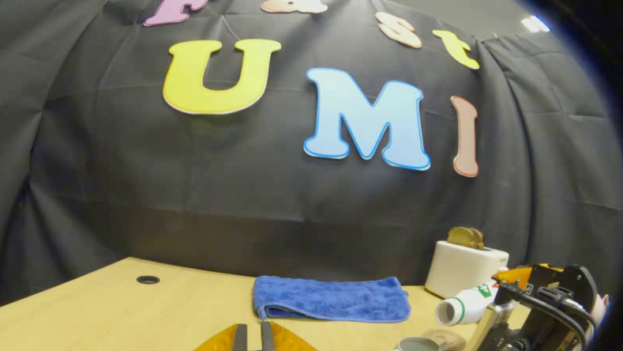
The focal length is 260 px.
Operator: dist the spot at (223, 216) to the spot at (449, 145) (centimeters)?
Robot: 79.2 cm
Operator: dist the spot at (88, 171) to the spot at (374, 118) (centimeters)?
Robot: 87.6 cm
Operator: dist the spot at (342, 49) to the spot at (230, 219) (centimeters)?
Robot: 75.5 cm
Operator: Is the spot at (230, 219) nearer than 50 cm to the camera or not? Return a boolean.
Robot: false
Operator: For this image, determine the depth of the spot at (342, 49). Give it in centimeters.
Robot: 81.1 cm
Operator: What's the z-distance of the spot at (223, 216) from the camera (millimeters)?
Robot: 649 mm
